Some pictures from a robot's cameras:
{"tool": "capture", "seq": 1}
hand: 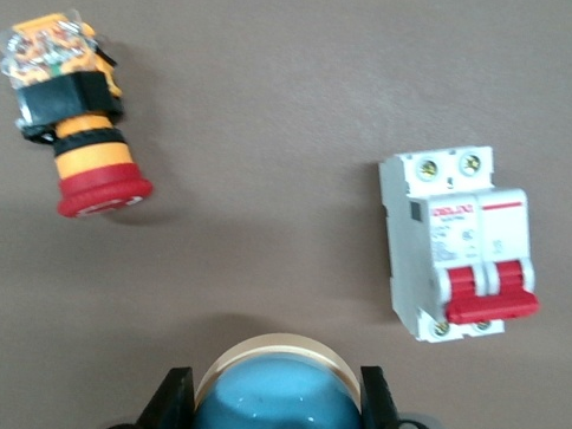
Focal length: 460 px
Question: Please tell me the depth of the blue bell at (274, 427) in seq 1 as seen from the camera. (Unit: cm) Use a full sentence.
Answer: In camera coordinates, the blue bell at (274, 427) in seq 1 has a depth of 13.2 centimetres.

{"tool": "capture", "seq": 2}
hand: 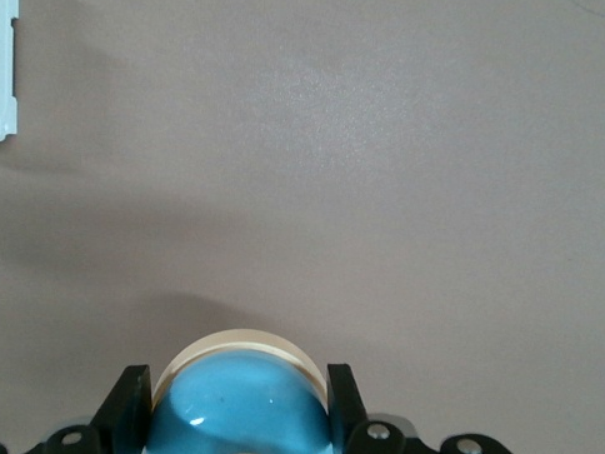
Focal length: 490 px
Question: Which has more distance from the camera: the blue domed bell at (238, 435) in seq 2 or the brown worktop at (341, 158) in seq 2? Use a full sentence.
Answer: Comparing the blue domed bell at (238, 435) in seq 2 and the brown worktop at (341, 158) in seq 2, the more distant object is the brown worktop.

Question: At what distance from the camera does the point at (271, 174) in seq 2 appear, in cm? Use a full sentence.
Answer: The camera is separated from the point at (271, 174) in seq 2 by 23.3 centimetres.

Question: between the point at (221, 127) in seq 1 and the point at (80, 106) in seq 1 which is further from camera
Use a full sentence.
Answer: Given the point at (221, 127) in seq 1 and the point at (80, 106) in seq 1, the farther one from the lens is the point at (221, 127) in seq 1.

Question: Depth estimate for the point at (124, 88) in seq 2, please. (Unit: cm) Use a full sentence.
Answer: The camera depth at the point at (124, 88) in seq 2 is 21.6 centimetres.

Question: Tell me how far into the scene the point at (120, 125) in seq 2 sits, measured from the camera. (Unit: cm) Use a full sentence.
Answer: The point at (120, 125) in seq 2 sits 21.9 centimetres from the camera.

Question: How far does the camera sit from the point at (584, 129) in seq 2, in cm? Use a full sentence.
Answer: The point at (584, 129) in seq 2 appears at a camera distance of 25.4 centimetres.

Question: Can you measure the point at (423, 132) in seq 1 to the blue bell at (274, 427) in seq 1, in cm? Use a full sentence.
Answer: Taking depth into account, the point at (423, 132) in seq 1 and the blue bell at (274, 427) in seq 1 are 14.8 centimetres apart.

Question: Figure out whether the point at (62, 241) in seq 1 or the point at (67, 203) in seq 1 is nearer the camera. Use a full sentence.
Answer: Comparing the point at (67, 203) in seq 1 and the point at (62, 241) in seq 1, the smaller distance from the camera belongs to the point at (67, 203) in seq 1.

